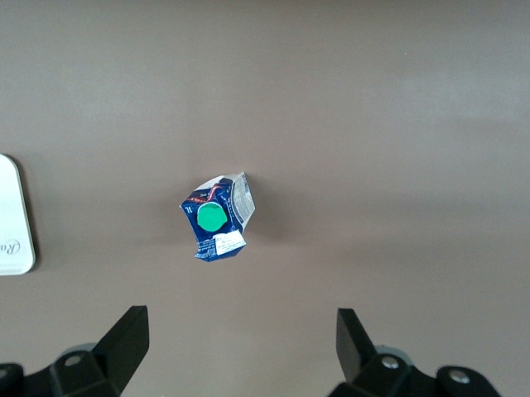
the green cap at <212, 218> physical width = 1.3 inches
